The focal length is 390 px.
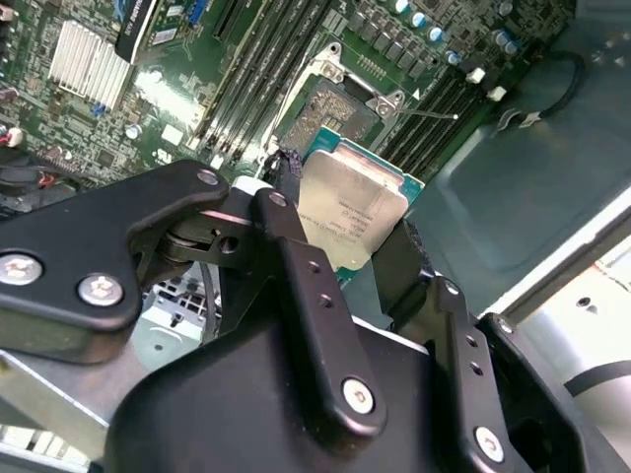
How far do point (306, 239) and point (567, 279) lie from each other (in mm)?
138

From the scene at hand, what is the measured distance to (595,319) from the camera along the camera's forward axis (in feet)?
1.18

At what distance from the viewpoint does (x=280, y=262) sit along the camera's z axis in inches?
3.42

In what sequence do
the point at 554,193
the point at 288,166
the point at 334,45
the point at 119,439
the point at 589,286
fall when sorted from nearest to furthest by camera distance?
1. the point at 119,439
2. the point at 288,166
3. the point at 554,193
4. the point at 334,45
5. the point at 589,286

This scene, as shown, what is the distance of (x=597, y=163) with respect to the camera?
188 mm

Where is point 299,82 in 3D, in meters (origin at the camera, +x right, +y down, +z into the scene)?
(-0.011, -0.106, 0.273)

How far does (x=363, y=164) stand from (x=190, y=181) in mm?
70

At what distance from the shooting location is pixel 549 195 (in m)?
0.20

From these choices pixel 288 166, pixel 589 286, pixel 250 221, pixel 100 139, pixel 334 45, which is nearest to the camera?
pixel 250 221

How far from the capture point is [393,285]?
0.462 ft

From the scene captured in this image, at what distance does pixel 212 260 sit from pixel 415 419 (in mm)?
65

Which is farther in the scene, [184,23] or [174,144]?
[174,144]

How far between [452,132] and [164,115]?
0.701ft

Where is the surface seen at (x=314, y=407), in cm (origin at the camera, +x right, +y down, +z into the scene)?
(0.0, 2.7, 6.1)

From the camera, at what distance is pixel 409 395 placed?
3.12 inches

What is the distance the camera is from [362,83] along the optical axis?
27.3 cm

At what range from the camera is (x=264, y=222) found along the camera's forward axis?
101mm

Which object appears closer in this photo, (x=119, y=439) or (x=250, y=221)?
(x=119, y=439)

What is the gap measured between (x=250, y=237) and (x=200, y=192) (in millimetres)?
18

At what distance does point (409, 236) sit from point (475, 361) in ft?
0.21

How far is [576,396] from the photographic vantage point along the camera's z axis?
31.9 cm

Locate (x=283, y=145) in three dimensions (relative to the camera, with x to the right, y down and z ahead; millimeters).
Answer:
(-23, -66, 293)
